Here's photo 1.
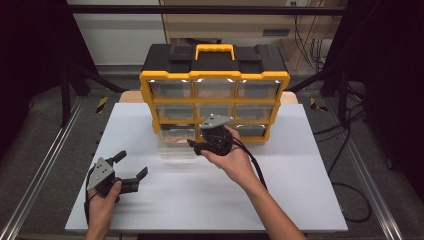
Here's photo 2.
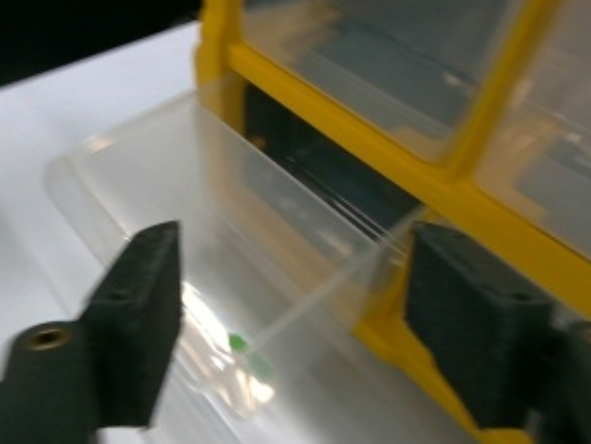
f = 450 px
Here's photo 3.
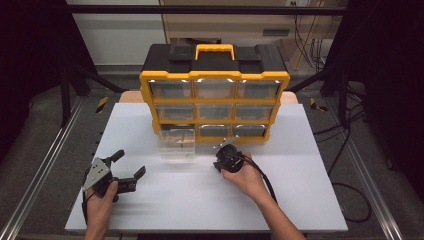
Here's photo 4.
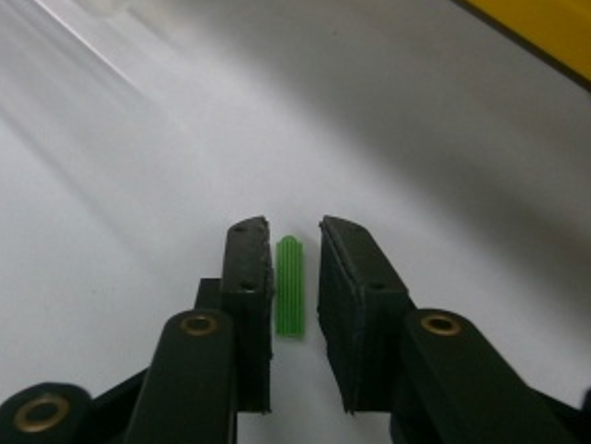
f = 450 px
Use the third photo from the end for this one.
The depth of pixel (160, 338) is 80mm.
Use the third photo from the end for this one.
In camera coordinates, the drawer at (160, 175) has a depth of 219mm.
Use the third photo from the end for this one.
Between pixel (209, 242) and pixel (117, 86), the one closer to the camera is pixel (209, 242).
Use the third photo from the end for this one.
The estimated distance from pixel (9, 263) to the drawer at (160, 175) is 126mm.
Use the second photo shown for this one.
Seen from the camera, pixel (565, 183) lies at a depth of 135mm.
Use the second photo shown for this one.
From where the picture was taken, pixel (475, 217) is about 154mm away.
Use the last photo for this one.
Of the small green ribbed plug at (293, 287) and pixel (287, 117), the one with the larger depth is pixel (287, 117).
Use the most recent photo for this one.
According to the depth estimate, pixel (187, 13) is 141mm from the camera.
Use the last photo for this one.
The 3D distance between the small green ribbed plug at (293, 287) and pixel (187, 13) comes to 95mm.
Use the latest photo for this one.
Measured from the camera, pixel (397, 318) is 71mm away.
